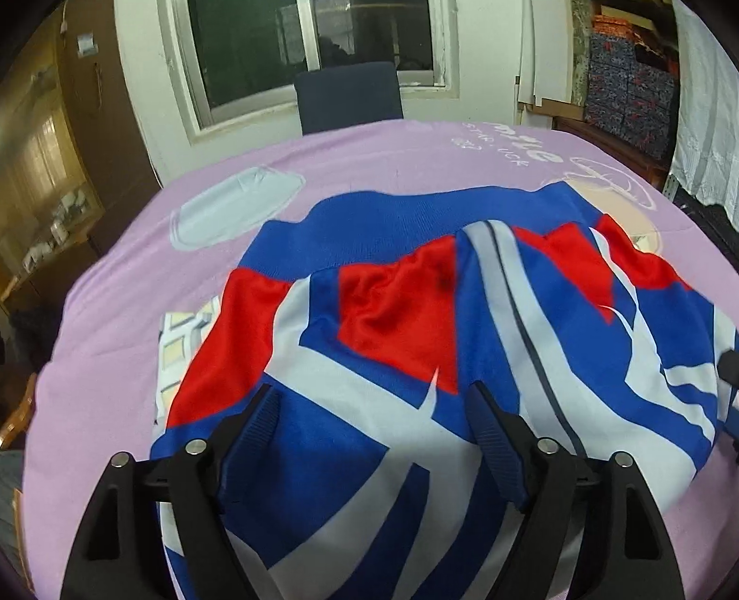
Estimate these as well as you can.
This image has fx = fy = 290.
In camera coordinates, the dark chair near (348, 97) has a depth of 0.911 meters.
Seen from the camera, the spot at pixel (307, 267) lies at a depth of 0.152 meters.
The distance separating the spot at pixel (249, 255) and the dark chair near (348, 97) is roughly 1.046 meters.
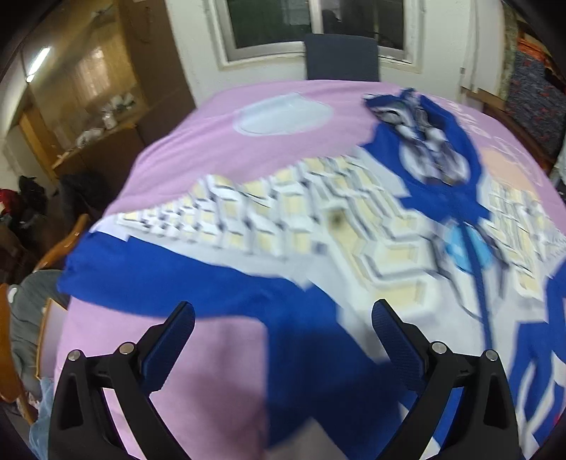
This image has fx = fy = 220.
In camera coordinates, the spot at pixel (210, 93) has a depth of 1.056 meters.
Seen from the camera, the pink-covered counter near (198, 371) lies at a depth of 0.123 meters.
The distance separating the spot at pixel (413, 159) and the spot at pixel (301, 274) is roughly 0.183 meters.
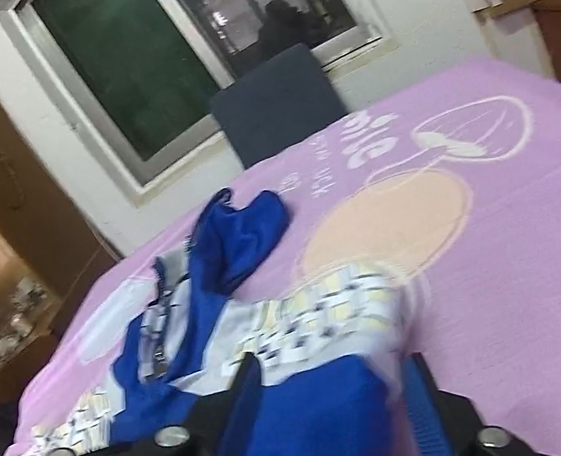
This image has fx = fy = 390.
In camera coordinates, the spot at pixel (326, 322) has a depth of 0.215 meters.
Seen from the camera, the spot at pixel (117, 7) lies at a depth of 1.250 meters.
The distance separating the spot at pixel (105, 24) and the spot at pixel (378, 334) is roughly 1.602 meters.
